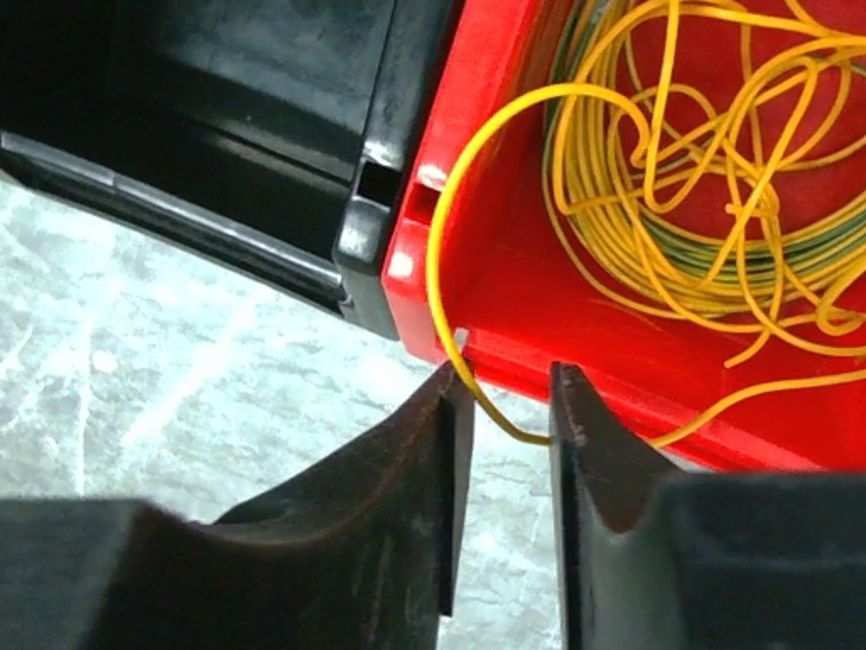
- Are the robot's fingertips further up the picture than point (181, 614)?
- Yes.
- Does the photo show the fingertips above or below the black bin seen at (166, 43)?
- In the photo, the fingertips are below the black bin seen at (166, 43).
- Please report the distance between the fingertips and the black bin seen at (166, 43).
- 14.1 cm away.
